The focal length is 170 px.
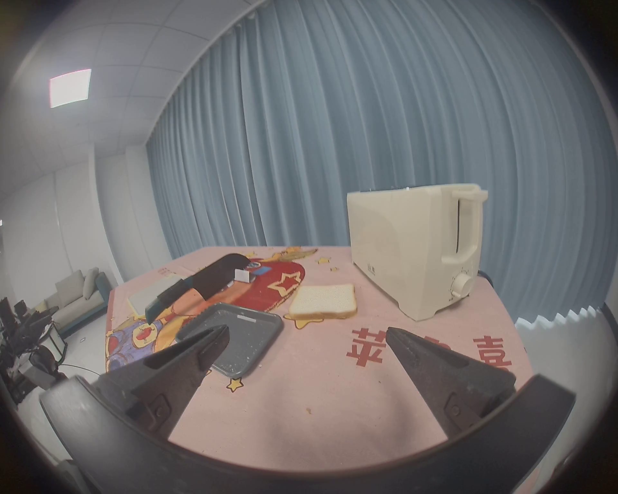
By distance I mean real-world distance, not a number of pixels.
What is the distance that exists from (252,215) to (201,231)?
1054 millimetres

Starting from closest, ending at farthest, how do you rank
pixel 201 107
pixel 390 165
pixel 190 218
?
pixel 390 165, pixel 201 107, pixel 190 218

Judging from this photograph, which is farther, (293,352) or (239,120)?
(239,120)

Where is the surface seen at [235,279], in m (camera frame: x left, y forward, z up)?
(0.184, 0.396, -0.083)

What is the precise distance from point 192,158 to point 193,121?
0.428 m

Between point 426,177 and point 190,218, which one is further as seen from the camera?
point 190,218

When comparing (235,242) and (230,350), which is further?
(235,242)

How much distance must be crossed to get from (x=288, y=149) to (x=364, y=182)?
22.16 inches

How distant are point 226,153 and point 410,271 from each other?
5.203 ft

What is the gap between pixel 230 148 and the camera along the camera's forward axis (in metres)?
1.189

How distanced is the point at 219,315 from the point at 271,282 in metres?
0.132

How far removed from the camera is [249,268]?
462 mm

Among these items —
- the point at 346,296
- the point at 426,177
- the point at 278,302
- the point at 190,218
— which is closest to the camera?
the point at 346,296

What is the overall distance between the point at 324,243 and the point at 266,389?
98.6 cm

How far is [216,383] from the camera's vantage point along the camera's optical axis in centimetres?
13.9

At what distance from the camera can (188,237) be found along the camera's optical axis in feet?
6.959

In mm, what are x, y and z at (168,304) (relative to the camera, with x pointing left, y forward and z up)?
(258, 243, -107)

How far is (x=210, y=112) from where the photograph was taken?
117.2 centimetres

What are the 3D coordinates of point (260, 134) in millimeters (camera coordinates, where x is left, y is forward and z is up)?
(346, 1045, 812)

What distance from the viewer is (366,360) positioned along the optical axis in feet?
0.489

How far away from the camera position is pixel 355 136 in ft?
2.551

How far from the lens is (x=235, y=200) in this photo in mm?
1358

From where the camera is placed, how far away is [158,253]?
2758mm
